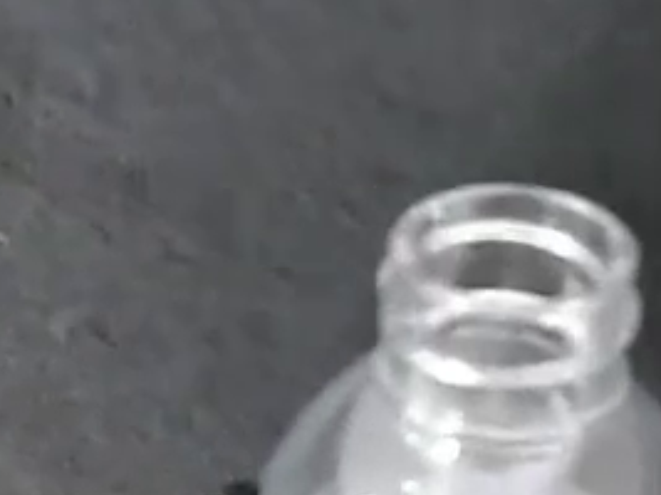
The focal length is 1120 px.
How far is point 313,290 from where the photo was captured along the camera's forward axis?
0.383ft

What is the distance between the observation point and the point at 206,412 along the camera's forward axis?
0.429 ft

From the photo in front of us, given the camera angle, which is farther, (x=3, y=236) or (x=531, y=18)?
(x=3, y=236)

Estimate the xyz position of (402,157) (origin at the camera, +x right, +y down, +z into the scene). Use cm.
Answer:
(0.7, -0.8, 10.5)

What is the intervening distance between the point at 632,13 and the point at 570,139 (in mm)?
12

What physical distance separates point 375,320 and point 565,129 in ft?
0.097

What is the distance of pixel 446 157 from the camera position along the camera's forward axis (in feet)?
0.341

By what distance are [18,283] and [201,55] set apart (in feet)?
0.126

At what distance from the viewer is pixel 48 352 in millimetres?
133

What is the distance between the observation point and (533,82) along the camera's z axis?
0.322 ft

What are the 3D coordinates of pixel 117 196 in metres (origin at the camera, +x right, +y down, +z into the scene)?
(-0.022, -0.005, 0.117)

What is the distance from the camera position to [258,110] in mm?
107

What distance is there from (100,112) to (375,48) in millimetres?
29

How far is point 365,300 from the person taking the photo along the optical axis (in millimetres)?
116

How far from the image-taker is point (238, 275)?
11.8cm

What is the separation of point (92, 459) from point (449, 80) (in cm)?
7.1

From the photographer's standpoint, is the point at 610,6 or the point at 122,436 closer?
the point at 610,6

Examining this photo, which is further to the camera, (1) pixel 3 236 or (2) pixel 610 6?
(1) pixel 3 236

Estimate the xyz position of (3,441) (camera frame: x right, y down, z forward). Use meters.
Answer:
(-0.042, 0.025, 0.144)

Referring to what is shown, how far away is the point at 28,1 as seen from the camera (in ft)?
0.352

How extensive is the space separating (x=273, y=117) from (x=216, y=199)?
0.039ft
